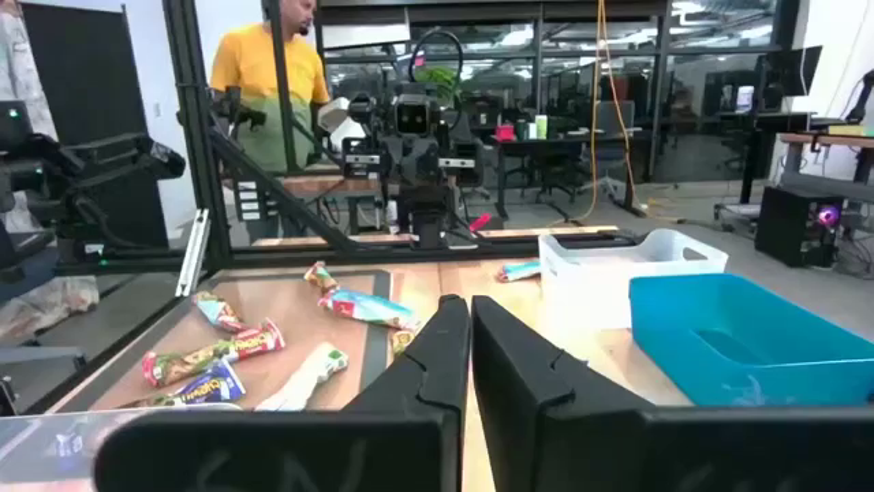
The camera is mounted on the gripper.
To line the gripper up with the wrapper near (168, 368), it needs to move 27cm to the left.
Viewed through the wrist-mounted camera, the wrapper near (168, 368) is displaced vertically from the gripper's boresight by 21cm down.
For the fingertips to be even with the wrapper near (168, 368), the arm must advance 27cm.
